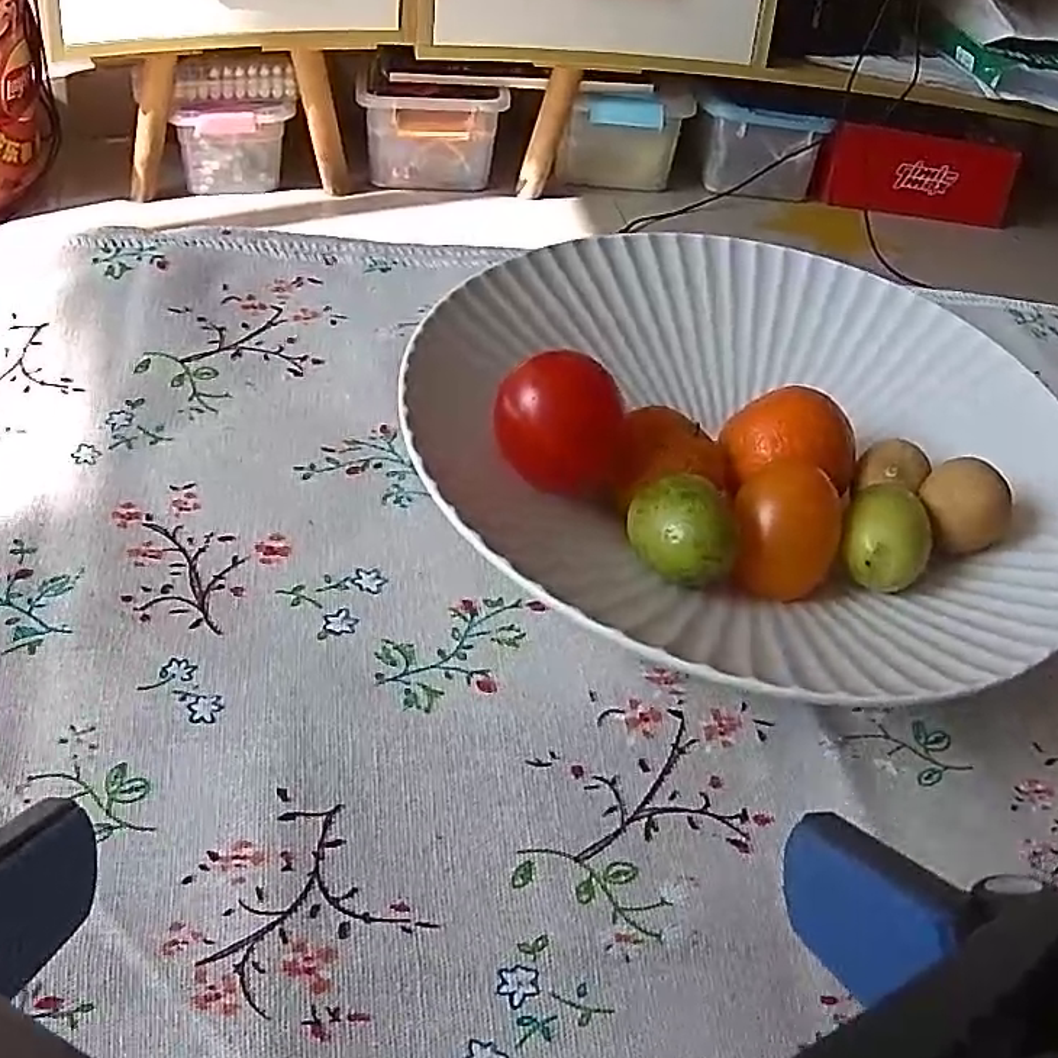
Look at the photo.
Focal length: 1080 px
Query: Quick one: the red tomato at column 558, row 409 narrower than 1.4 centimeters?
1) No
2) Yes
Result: 1
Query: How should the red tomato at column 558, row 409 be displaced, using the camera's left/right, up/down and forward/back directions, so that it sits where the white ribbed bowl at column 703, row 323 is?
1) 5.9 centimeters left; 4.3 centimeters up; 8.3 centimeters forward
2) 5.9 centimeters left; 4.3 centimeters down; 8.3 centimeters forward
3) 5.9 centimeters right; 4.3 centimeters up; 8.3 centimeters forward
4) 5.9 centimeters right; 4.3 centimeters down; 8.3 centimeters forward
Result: 3
